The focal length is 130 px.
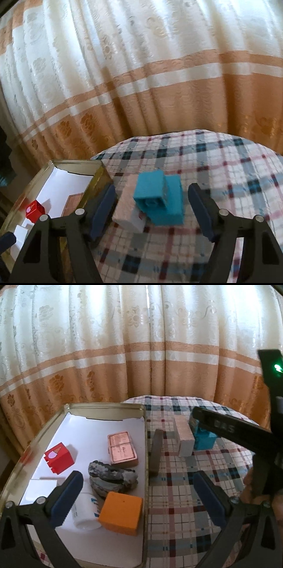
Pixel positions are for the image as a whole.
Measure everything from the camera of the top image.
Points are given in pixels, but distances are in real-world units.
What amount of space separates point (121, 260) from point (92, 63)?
0.453m

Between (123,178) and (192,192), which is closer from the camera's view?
(192,192)

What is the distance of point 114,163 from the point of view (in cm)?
30.0

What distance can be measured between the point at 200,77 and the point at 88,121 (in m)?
0.397

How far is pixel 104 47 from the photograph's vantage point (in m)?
0.308

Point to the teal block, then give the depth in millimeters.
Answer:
(160, 200), 132 millimeters

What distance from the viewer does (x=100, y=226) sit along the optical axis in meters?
0.074

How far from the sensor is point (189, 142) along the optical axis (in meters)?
0.272

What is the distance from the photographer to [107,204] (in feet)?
0.300

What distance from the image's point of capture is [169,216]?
0.440ft

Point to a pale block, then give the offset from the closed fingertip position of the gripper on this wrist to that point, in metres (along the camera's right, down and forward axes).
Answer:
(127, 207), offset (-0.027, 0.035, 0.021)

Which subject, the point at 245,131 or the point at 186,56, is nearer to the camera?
the point at 186,56

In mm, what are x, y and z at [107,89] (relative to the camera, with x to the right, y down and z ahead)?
(-105, -161, 381)

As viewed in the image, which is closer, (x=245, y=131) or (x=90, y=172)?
(x=90, y=172)

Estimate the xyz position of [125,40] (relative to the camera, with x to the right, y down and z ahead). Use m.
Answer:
(-0.046, -0.267, 0.276)

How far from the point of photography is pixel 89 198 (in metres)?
0.178

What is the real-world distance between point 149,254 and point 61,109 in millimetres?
620

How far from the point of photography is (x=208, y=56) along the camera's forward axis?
216 millimetres

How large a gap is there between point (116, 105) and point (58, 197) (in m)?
0.313
